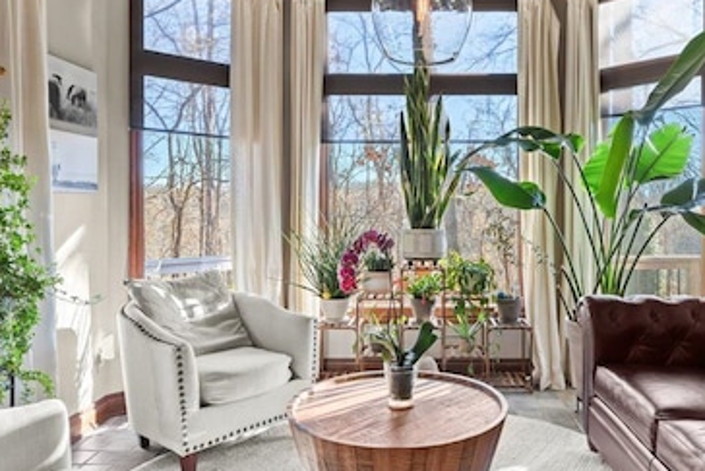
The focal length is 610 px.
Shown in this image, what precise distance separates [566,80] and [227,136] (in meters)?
2.48

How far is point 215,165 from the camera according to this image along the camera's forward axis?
444 cm

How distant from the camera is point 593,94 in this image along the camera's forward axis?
13.6 ft

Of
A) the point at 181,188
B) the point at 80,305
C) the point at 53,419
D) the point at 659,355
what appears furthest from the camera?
the point at 181,188

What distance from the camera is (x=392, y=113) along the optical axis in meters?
4.61

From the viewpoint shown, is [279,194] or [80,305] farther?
[279,194]

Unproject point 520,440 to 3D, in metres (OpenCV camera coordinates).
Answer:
(0.92, 1.12, 3.30)

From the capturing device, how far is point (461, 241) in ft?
15.1

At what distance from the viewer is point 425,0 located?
2.04m

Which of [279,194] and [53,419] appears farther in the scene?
[279,194]

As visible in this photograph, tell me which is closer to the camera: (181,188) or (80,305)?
(80,305)

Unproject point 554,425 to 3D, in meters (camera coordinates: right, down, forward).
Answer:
(1.20, 1.11, 3.53)

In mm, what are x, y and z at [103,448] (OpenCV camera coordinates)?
(-1269, 1097, 3402)

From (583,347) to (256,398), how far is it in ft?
5.54

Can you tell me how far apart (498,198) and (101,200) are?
2.38 meters

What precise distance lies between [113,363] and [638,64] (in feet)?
12.9

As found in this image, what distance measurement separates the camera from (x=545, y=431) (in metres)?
3.44

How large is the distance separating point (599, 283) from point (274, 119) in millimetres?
2504

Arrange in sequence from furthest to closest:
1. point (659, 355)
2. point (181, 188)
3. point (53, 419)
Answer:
point (181, 188)
point (659, 355)
point (53, 419)

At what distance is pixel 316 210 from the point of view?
4.54 metres

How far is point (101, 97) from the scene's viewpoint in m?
3.84

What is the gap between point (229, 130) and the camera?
176 inches

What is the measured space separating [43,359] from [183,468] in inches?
32.2
